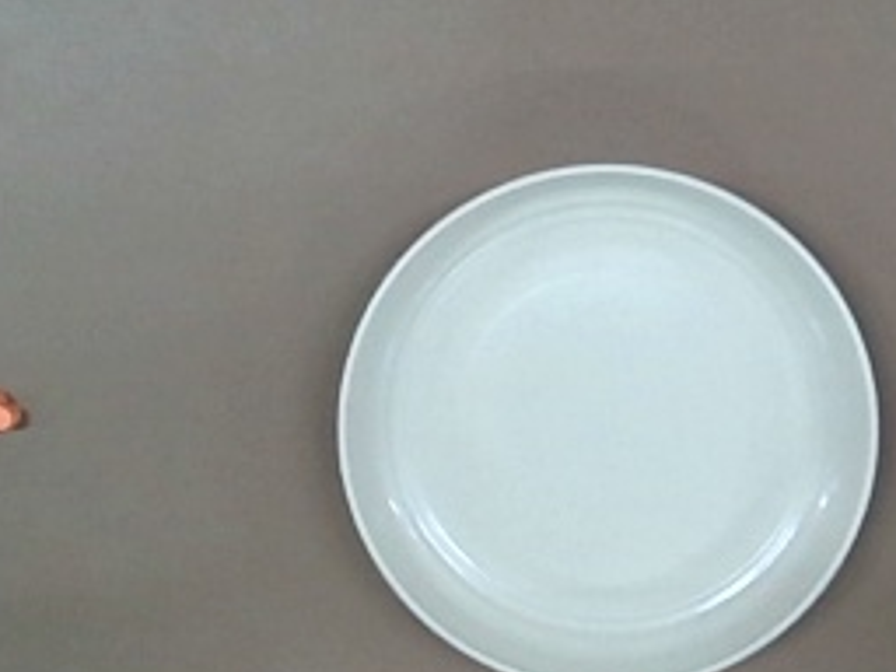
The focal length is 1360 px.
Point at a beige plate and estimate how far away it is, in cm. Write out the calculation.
Position in the image: (607, 428)
Endpoints: (337, 430), (880, 430)
Span in pixels = 880 - 337 = 543 px
True span ≈ 20.0 cm
Distance = focal length · true span / span in pixels = 1360 · 20.0 / 543 = 50.1 cm
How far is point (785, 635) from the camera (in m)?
0.532
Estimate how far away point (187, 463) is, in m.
0.529
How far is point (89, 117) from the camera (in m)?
0.511
